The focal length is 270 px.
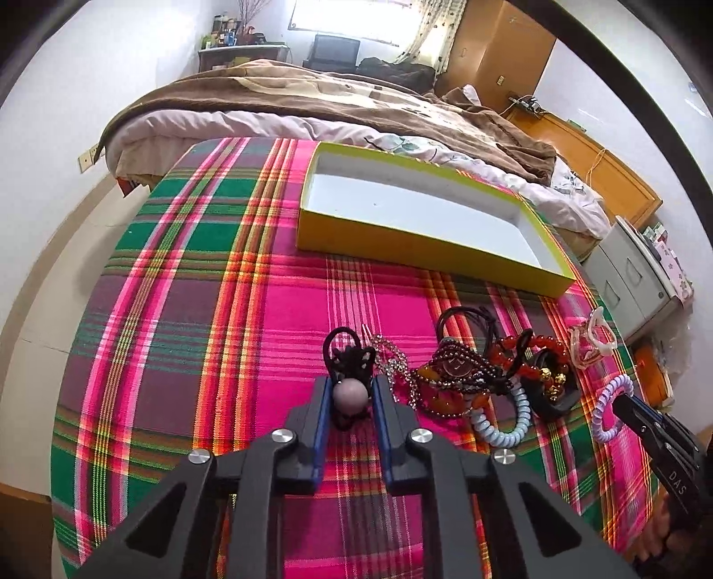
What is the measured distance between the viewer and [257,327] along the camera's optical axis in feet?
0.492

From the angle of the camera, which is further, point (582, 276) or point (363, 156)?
point (582, 276)

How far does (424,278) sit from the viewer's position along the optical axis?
0.677 ft

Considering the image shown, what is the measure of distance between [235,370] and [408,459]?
9.9cm

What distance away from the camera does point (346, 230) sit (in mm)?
178

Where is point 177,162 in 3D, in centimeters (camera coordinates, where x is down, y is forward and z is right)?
(-17.9, 24.3, -21.1)

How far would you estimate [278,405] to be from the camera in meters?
0.127

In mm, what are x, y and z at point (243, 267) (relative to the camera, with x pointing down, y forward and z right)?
(-30, 173, -74)

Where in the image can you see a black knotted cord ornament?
(349, 356)

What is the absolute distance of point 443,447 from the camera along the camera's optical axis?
0.070 meters

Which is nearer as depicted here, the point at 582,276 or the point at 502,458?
the point at 502,458

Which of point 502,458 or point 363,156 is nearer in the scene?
point 502,458

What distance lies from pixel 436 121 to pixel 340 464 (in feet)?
4.034

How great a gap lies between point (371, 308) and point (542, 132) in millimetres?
2162

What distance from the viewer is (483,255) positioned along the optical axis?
193mm

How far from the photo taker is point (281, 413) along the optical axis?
0.125 meters

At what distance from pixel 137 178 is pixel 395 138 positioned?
0.673 m

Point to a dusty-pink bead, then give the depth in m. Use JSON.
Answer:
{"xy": [351, 397], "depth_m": 0.111}

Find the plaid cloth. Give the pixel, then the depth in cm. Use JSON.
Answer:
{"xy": [201, 312], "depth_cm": 14.6}

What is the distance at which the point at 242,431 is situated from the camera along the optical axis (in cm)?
11.5
